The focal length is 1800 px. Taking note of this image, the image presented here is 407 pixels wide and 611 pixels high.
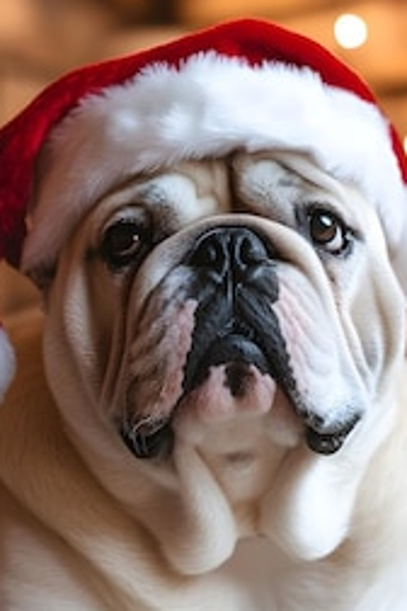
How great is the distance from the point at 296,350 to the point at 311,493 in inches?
6.2

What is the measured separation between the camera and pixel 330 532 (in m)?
1.59

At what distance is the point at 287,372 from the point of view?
146 cm

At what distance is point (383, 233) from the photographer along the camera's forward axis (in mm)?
1716

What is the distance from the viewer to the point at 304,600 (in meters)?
1.62

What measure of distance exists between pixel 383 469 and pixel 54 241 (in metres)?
0.37

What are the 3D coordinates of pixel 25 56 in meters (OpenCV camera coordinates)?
(-0.33, -0.47, 3.36)

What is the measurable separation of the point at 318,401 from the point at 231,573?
234 millimetres

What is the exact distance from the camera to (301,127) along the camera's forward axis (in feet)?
5.26

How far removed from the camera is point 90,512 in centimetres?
161

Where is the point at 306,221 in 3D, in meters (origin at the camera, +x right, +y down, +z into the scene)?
(0.09, -0.07, 1.59)

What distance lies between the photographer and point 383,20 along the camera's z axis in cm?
305

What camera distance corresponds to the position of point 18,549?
5.38 feet

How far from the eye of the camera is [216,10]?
3398mm

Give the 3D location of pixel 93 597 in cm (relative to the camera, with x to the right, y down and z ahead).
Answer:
(-10, 26, 161)

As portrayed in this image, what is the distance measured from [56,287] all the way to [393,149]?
14.0 inches

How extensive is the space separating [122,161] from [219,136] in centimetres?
9

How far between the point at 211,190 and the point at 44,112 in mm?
193
